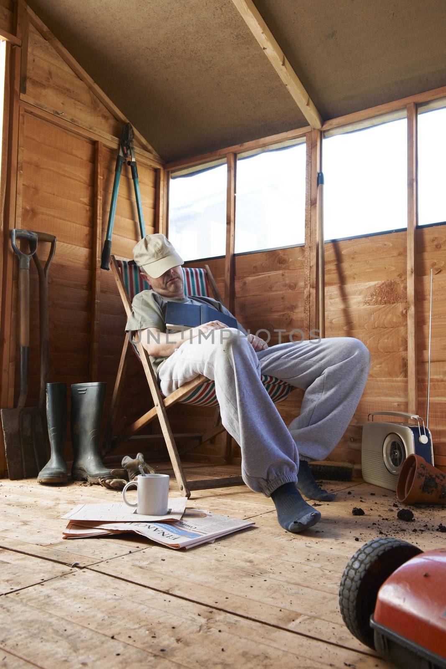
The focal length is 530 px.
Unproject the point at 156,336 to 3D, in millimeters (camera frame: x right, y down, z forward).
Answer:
(-275, 10, 2197)

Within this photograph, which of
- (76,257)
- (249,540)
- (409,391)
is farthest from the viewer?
(76,257)

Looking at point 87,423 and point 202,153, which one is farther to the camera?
point 202,153

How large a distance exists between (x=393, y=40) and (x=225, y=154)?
110 cm

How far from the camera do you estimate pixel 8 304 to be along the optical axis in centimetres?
245

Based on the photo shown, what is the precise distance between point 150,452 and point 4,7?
7.82 feet

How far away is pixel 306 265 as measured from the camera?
2729mm

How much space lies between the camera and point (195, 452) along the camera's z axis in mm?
3045

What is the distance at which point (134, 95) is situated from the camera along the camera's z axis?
2945 mm

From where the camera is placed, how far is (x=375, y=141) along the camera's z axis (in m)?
2.67

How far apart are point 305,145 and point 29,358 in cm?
182

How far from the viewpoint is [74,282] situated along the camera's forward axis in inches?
111

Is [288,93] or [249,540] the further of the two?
[288,93]

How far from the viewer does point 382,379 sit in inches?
98.2

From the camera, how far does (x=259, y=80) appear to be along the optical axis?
2684 mm

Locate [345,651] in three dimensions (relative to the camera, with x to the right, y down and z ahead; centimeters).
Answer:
(18, 45, 76)

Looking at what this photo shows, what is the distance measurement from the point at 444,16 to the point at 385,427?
170 centimetres

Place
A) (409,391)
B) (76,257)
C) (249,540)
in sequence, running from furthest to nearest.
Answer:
(76,257)
(409,391)
(249,540)

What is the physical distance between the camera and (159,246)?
2379mm

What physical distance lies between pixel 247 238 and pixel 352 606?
245cm

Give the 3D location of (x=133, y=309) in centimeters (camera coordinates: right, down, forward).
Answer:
(-39, -11, 231)

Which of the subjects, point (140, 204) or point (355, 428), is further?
point (140, 204)

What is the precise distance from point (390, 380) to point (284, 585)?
162 cm
